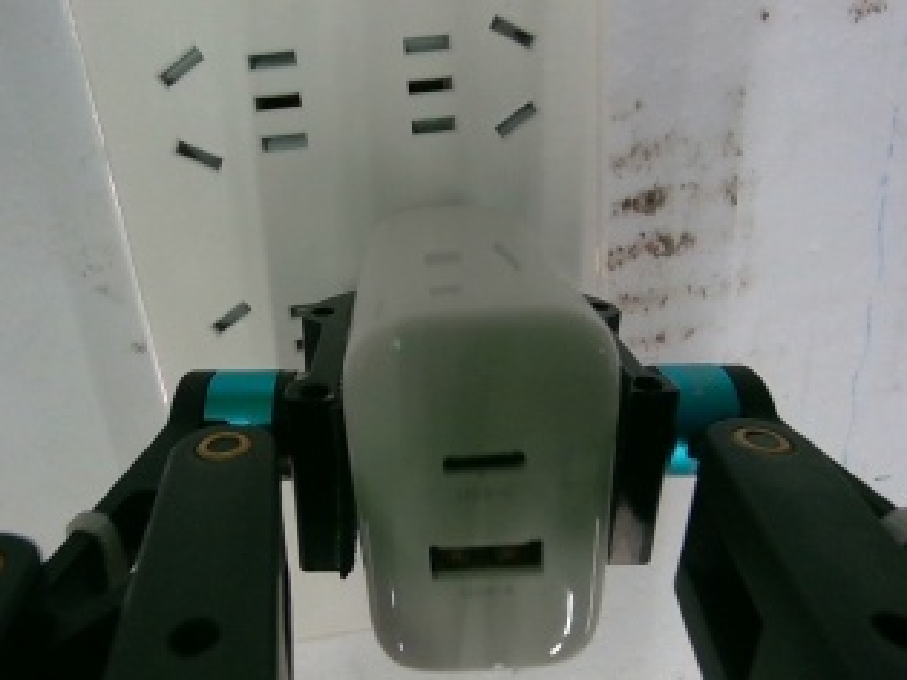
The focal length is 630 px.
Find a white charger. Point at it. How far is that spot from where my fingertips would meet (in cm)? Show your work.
Where the fingertips would meet: pixel (443, 381), depth ≈ 11.2 cm
White charger: pixel (482, 361), depth ≈ 6.8 cm
Ahead = object depth − fingertip depth = 6.8 − 11.2 = -4.4 cm
Right of the fingertips ≈ 0.1 cm
Down from the fingertips ≈ -0.5 cm
Straight-line distance = √(ahead² + right² + down²) = √((-4.4)² + 0.1² + (-0.5)²) = 4.4 cm
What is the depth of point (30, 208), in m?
0.130
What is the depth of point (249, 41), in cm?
9.9
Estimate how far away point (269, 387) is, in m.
0.087
